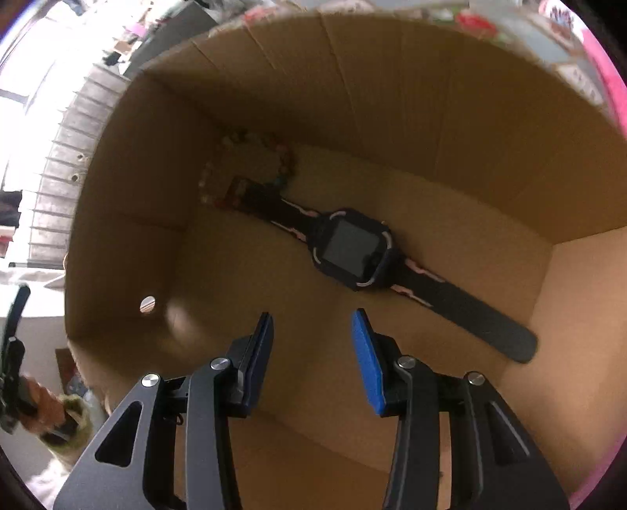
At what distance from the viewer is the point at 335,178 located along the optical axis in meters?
0.161

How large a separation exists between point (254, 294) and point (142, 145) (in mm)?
149

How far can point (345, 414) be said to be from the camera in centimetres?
15.1

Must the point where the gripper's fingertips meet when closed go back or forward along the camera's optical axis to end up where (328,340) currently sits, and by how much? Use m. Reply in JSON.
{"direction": "forward", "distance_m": 0.029}

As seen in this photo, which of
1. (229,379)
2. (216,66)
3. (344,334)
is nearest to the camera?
(229,379)

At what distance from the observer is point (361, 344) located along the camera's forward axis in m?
0.101

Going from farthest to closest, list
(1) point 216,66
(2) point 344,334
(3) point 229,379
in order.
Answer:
1. (2) point 344,334
2. (1) point 216,66
3. (3) point 229,379

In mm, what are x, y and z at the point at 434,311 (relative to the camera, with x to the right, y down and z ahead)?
(78, 32, 136)

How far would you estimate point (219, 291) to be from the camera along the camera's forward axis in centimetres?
18.9

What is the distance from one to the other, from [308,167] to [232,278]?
103 millimetres

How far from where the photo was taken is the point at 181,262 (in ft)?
0.674

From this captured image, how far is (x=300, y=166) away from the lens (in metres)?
0.169

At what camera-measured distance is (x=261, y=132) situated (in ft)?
0.589

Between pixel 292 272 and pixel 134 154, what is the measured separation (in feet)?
0.505

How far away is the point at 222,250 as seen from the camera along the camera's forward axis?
189 mm

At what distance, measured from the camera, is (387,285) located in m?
0.146

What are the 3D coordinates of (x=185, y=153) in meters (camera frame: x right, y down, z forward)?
(-0.110, -0.094, 0.177)

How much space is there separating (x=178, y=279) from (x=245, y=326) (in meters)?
0.087

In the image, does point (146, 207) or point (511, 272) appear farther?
point (146, 207)

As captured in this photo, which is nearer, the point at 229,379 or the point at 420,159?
the point at 229,379

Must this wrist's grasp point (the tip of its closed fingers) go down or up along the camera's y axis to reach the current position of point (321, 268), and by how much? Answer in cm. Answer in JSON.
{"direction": "up", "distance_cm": 3.1}

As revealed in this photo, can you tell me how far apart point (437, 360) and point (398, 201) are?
0.107 metres

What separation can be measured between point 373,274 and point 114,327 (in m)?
0.221

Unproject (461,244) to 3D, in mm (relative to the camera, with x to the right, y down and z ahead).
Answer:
(95, -10, 132)

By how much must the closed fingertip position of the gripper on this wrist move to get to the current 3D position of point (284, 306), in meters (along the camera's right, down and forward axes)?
(-0.020, -0.003, 0.040)

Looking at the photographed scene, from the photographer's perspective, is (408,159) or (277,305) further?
(277,305)

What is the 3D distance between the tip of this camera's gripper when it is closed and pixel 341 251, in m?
0.049
